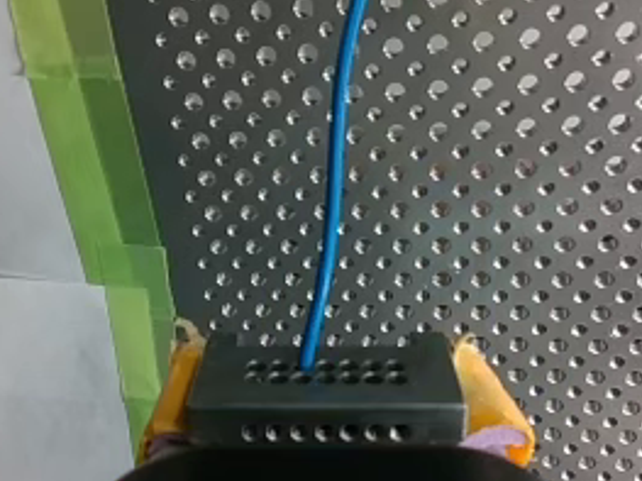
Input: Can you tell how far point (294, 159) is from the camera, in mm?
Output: 371 mm
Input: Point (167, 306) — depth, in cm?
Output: 42.3 cm
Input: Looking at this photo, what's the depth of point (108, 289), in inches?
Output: 16.7 in
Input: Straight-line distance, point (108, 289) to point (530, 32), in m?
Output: 0.264 m
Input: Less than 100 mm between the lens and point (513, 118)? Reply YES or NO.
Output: NO
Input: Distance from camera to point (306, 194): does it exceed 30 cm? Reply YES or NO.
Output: YES
